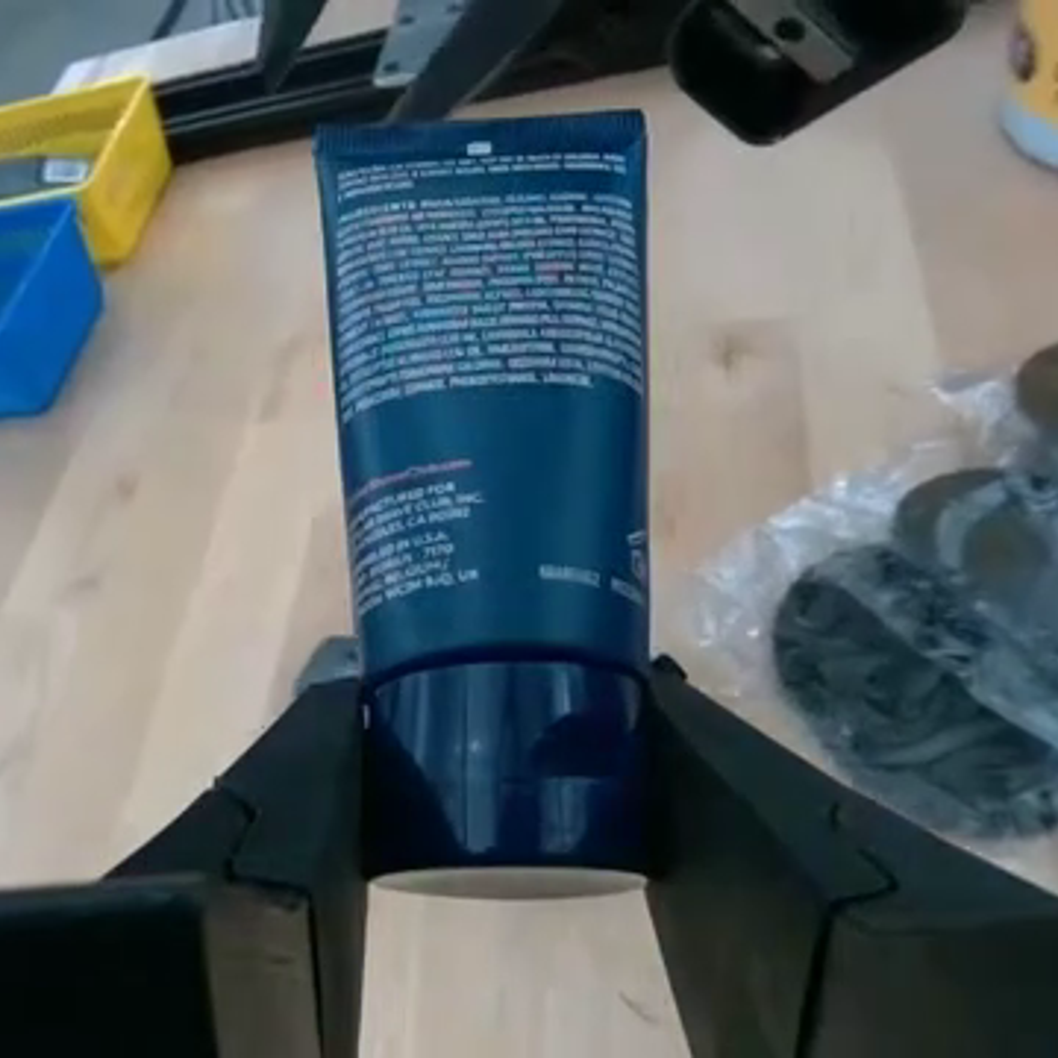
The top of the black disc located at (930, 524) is 1.6 centimeters above the tabletop.
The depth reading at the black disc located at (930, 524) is 28.9 centimeters.
